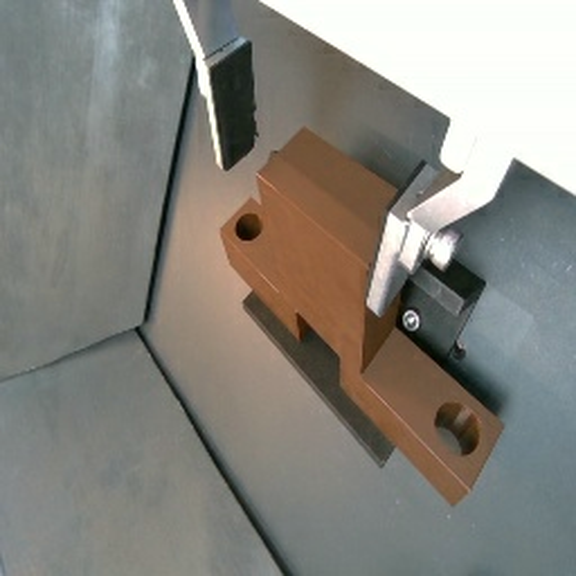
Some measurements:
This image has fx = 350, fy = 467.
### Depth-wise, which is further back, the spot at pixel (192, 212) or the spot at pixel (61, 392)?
The spot at pixel (61, 392).

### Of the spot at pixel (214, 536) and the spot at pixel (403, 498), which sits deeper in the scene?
Farther: the spot at pixel (214, 536)

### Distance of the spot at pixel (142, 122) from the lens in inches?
I'd estimate 12.6 in.

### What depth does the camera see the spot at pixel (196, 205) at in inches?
Approximately 12.9 in.

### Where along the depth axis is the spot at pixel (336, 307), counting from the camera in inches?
That's 6.2 in.

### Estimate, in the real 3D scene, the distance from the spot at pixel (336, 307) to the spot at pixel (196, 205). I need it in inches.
About 8.3 in apart.

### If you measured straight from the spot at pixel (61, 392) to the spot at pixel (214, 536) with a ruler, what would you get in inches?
My estimate is 8.7 in.

